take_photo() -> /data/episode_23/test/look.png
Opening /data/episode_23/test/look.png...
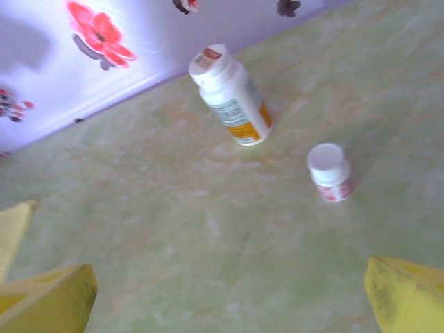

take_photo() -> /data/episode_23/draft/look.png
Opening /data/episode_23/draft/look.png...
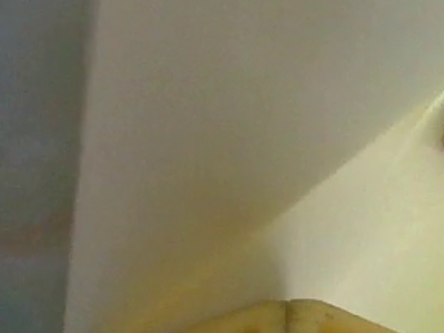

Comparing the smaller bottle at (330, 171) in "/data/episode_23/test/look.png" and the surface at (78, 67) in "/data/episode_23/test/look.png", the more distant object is the surface at (78, 67) in "/data/episode_23/test/look.png".
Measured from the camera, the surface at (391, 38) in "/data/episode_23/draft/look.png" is 8.5 cm away.
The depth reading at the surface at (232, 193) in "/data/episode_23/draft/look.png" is 7.9 cm.
